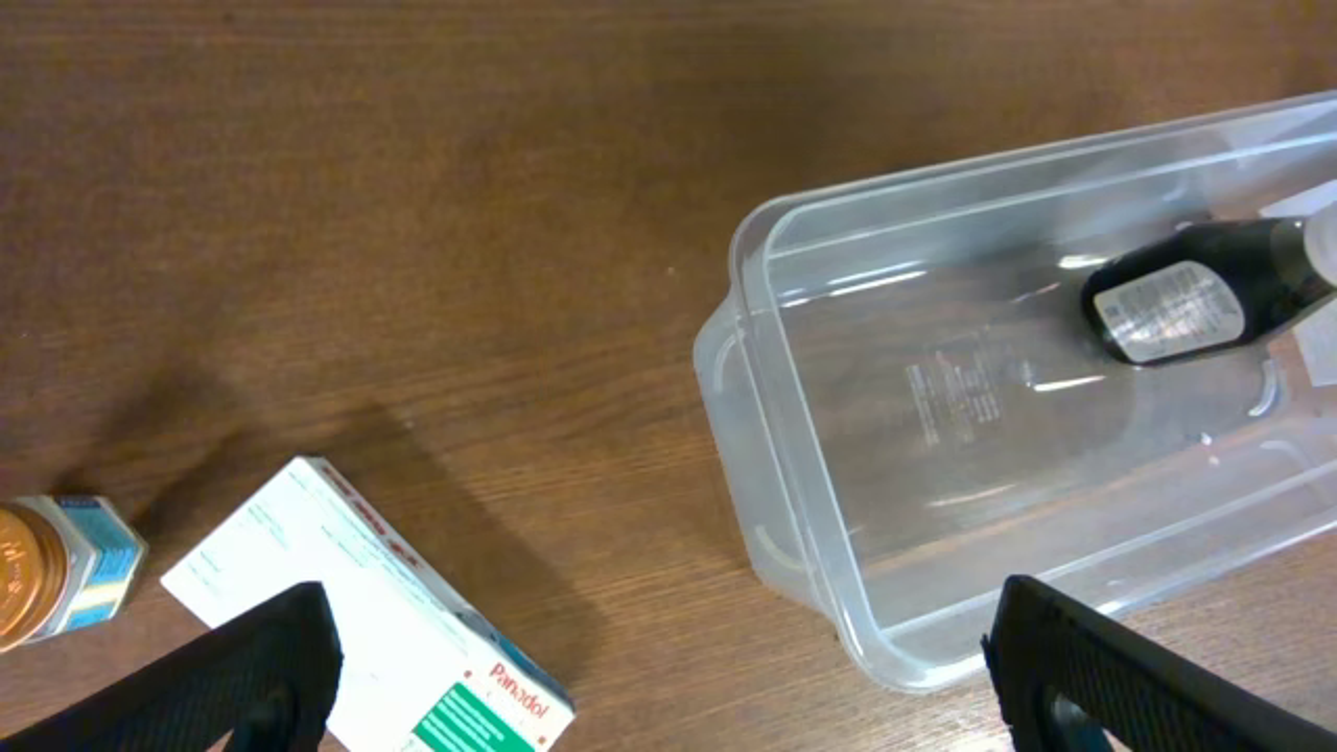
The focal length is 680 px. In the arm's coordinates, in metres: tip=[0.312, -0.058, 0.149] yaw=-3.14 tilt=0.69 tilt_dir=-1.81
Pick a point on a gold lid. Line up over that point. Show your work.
Gold lid: pixel (51, 569)
Spot straight below the gripper: (582, 559)
Offset right in the picture ≈ -0.142 m
Offset up in the picture ≈ -0.001 m
Picture right, in the arm's axes = (cos(yaw), sin(yaw)) = (cos(-3.14), sin(-3.14)) = (-1.000, -0.002)
Picture up, in the arm's axes = (-sin(yaw), cos(yaw)) = (0.002, -1.000)
Move = offset right × picture right + offset up × picture up = -0.142 × (-1.000, -0.002) + (-0.001) × (0.002, -1.000) = (0.142, 0.001) m
New position = tip + move = (0.312, -0.058) + (0.142, 0.001) = (0.454, -0.057) m
Length of the move = √(0.142² + 0.001²) = 0.142 m
Lined up before the move (within 0.02 m)? 0.142 ≥ 0.02, so no
